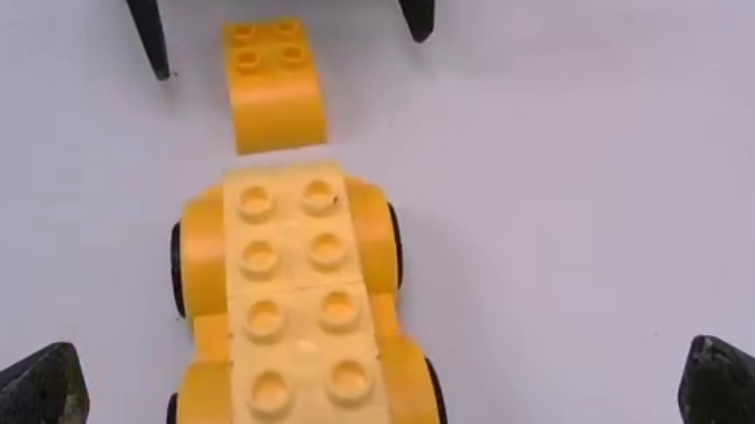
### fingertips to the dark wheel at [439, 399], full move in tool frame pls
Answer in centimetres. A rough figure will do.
1 to the right; 4 down; 3 forward

